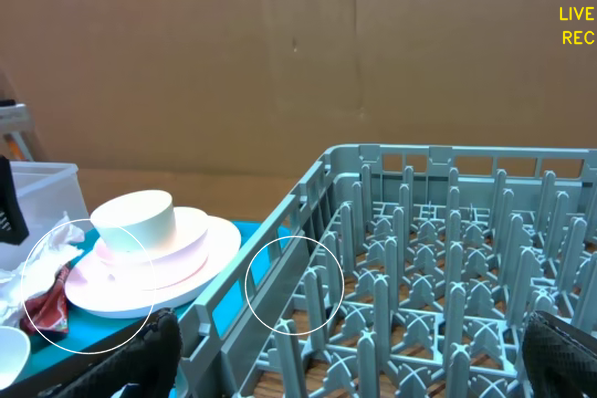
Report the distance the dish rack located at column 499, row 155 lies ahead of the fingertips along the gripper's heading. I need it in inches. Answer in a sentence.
Looking down the gripper's axis, the fingertips are behind the dish rack located at column 499, row 155 by 14.8in.
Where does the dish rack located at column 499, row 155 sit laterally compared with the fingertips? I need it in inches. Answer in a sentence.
The sideways correction needed to align the end effector with the dish rack located at column 499, row 155 is 7.5in right.
